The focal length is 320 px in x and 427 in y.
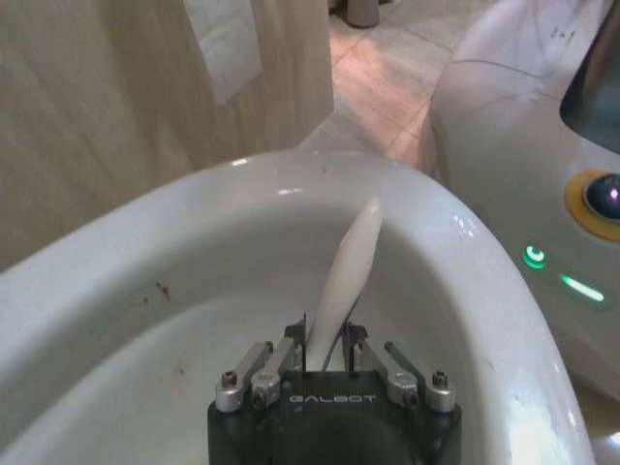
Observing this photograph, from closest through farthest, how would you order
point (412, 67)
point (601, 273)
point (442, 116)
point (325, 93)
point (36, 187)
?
point (601, 273) < point (36, 187) < point (442, 116) < point (325, 93) < point (412, 67)

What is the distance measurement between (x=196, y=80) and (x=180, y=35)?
0.06m

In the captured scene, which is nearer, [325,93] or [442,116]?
[442,116]

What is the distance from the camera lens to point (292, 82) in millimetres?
710

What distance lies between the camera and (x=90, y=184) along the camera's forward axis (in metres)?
0.49

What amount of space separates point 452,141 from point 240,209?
410mm

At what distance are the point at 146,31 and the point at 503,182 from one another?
1.807 feet

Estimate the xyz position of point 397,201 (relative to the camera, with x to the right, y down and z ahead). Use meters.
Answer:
(0.076, -0.023, 0.271)

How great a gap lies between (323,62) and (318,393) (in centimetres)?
73.8

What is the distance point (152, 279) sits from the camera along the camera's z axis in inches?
9.45

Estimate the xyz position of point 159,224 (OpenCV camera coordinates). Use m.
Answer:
(-0.119, -0.007, 0.247)

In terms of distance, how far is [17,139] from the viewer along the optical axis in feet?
1.33

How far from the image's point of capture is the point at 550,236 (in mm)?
406

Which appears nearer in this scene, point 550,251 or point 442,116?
point 550,251

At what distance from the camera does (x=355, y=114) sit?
0.93m

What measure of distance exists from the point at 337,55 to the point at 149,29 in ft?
2.41

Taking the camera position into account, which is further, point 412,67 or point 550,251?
point 412,67

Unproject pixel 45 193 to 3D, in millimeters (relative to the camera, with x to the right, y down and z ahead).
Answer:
(-382, -47, 450)

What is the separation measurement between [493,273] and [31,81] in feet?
1.77

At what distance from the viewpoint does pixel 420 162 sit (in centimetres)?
66.1

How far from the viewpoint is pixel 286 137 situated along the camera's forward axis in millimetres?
753

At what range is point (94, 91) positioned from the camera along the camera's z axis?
444mm

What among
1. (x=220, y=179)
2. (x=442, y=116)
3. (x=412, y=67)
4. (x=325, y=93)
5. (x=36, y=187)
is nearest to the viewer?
(x=220, y=179)
